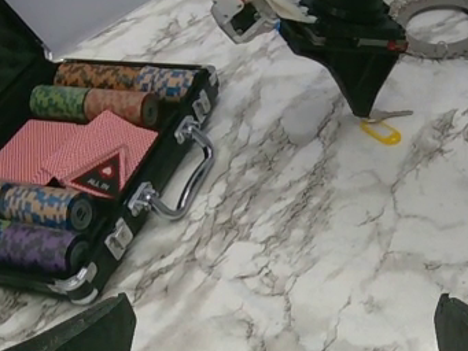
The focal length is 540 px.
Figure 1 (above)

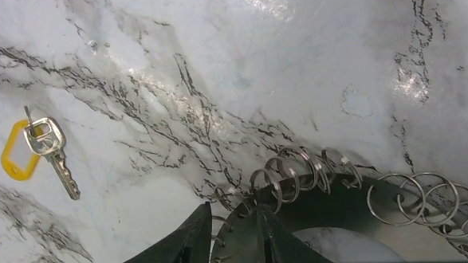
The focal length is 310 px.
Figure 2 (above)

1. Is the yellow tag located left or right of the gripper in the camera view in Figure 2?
left
